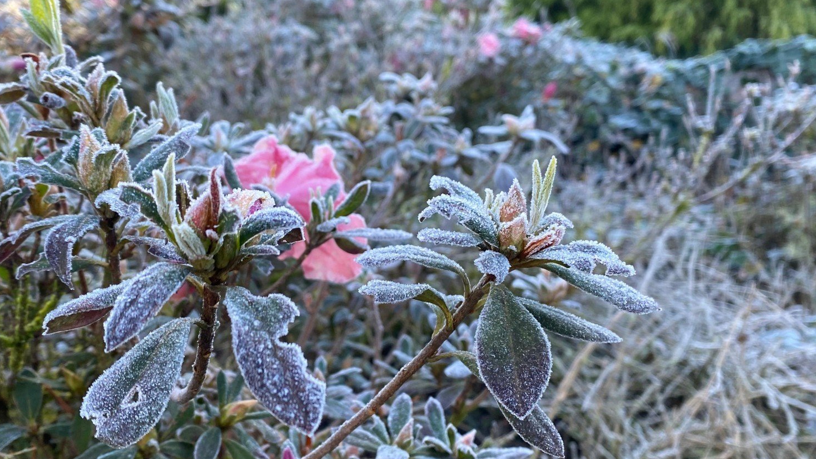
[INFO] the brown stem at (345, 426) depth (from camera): 21.4 centimetres
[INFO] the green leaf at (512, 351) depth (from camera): 18.8 centimetres
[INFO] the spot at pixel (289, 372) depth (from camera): 17.8 centimetres
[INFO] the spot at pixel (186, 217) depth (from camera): 19.1 centimetres
